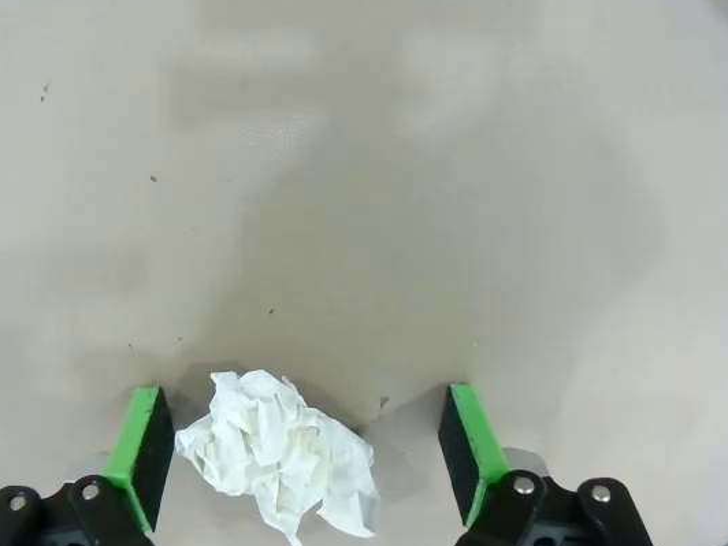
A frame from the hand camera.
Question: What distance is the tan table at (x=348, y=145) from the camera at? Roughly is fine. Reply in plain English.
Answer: The range from the camera to the tan table at (x=348, y=145) is 11 cm.

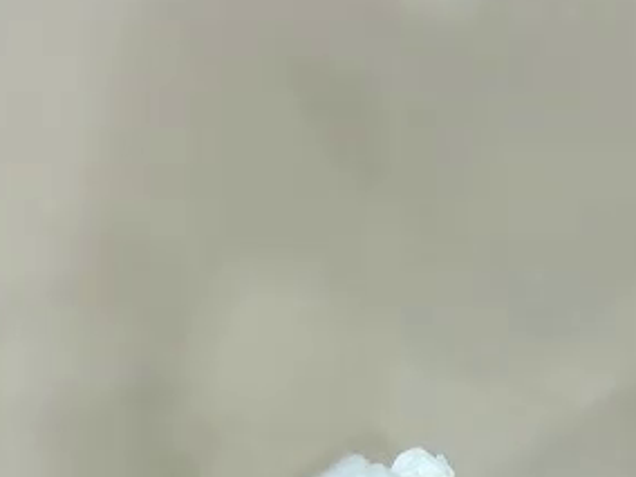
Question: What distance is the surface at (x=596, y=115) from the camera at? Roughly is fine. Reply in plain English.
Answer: The range from the camera to the surface at (x=596, y=115) is 29 cm.

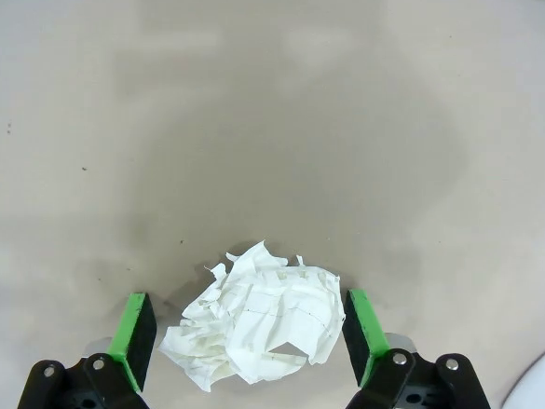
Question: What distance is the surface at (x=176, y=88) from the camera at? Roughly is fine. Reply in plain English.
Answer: The range from the camera to the surface at (x=176, y=88) is 10 cm.

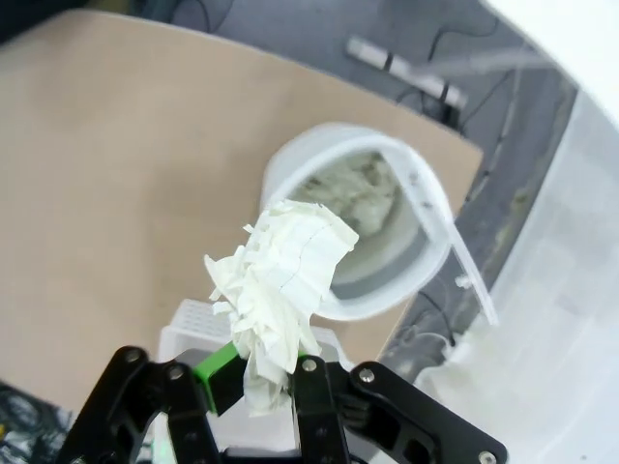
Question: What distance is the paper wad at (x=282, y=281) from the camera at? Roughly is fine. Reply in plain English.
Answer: The range from the camera to the paper wad at (x=282, y=281) is 14 cm.

